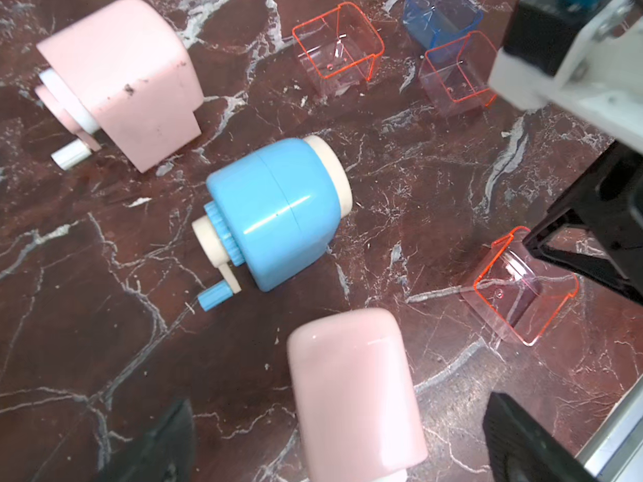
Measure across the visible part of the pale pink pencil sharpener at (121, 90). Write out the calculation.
Actual span ≈ 9.4 cm
Edges: (61, 122), (188, 55)
Span in pixels = √((188 - 61)² + (122 - 55)²) = 144 px
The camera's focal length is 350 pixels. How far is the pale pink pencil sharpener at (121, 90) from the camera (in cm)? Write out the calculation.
Distance from the camera = focal length · actual span / span in pixels = 350 · 9.4 / 144 = 22.8 cm
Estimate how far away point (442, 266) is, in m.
0.304
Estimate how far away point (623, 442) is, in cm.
27.4
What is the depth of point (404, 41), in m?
0.354
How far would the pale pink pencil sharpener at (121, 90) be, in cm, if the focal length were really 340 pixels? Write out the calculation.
Distance from the camera = focal length · actual span / span in pixels = 340 · 9.4 / 144 = 22.2 cm
